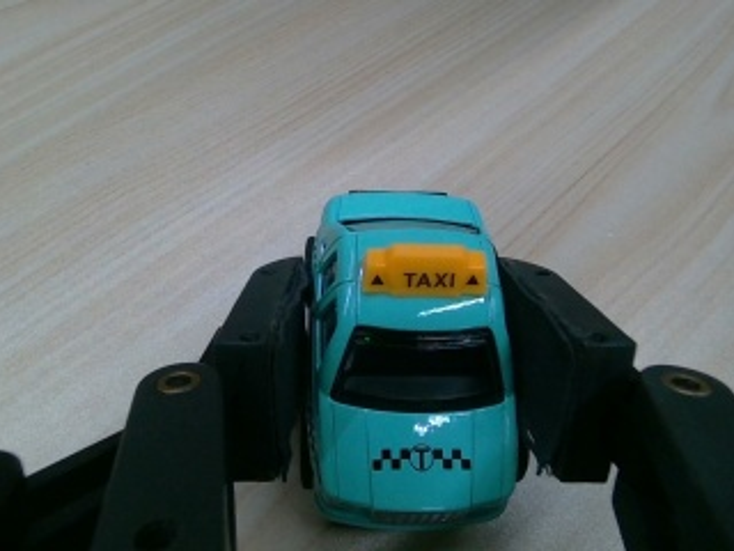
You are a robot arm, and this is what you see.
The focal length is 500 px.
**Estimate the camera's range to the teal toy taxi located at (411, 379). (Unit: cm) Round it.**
8 centimeters

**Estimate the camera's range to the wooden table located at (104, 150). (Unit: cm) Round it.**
14 centimeters

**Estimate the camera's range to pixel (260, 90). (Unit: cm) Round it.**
15 centimeters

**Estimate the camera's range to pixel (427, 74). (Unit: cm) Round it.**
16 centimeters

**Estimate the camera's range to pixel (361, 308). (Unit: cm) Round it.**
8 centimeters

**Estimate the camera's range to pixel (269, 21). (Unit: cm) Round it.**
17 centimeters

